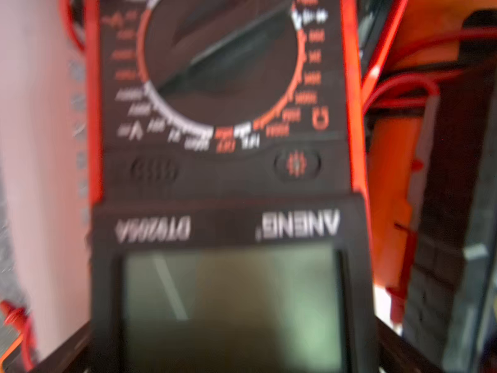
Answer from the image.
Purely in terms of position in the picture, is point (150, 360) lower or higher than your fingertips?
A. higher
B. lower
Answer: B. lower
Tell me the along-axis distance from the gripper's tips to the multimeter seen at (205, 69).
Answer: 7 mm
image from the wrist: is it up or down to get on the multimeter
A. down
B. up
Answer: B. up
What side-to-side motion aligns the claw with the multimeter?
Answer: Left 8 mm
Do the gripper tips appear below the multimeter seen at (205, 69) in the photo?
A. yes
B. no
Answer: A. yes
